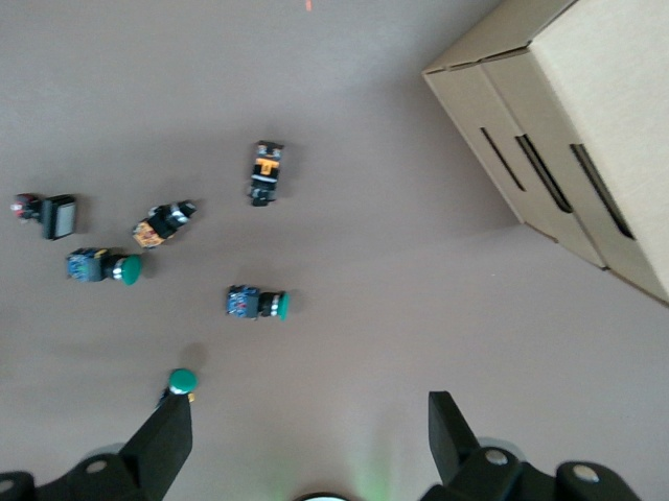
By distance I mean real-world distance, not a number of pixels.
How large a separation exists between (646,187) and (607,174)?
30 millimetres

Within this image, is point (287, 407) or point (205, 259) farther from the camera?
point (287, 407)

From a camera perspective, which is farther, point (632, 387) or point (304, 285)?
point (632, 387)

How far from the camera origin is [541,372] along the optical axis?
0.634 m

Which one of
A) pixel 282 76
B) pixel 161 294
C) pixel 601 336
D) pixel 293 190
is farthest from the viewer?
pixel 601 336

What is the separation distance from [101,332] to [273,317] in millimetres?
241

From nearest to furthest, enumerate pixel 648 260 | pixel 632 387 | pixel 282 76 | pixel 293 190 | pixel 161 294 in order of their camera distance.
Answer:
pixel 648 260, pixel 282 76, pixel 293 190, pixel 161 294, pixel 632 387

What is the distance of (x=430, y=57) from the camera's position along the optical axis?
464 mm

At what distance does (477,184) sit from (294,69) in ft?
0.875

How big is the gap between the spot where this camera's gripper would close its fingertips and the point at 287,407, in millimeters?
504

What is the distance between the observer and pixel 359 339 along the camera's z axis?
0.593 m

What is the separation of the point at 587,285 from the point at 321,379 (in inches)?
16.38

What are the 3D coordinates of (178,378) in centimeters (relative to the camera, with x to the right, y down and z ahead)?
(-22.6, 18.0, 57.3)

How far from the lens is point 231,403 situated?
2.031ft

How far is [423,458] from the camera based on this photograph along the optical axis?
68.4cm

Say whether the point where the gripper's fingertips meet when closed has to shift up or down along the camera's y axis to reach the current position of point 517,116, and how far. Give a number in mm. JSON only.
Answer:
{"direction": "up", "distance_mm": 167}

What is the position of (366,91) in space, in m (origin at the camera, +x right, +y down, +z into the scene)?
(0.034, -0.189, 0.473)

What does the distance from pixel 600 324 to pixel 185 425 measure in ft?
2.134

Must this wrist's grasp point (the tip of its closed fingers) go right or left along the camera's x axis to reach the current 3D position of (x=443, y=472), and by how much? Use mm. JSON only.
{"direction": "right", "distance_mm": 45}

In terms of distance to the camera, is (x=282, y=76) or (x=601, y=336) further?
(x=601, y=336)

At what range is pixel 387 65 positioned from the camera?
46.4 cm

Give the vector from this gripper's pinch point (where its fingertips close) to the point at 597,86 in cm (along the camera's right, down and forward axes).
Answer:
(17.0, -16.2, 8.1)

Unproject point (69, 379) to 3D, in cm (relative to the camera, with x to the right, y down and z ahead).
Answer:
(-39.2, 18.7, 58.7)

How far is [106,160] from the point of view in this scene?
482 mm

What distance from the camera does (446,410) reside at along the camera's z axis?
5.10 inches

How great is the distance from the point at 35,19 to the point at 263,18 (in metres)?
0.241

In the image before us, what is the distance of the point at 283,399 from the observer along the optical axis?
0.622m
